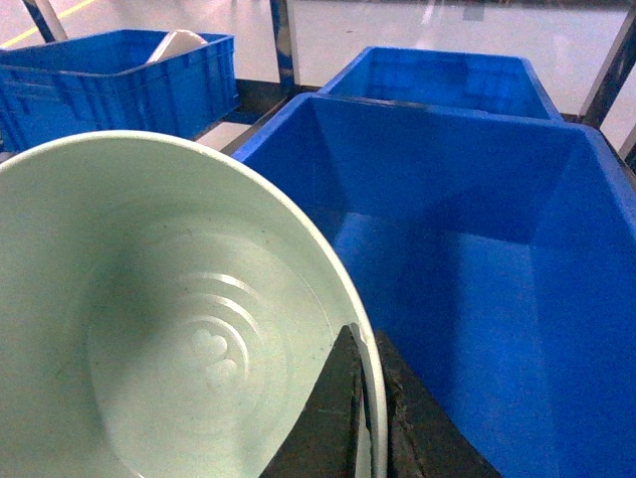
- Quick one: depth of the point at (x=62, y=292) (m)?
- 0.117 m
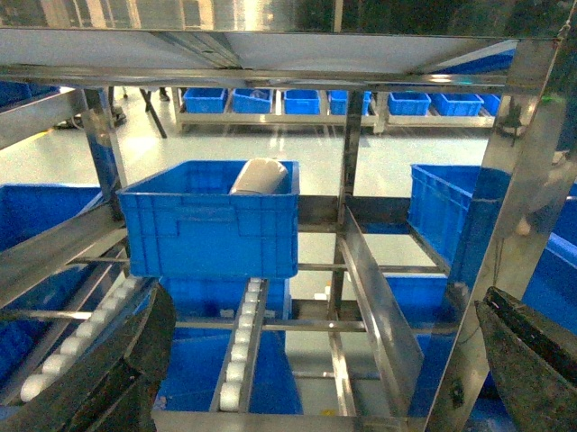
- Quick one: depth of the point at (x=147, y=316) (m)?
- 0.087 m
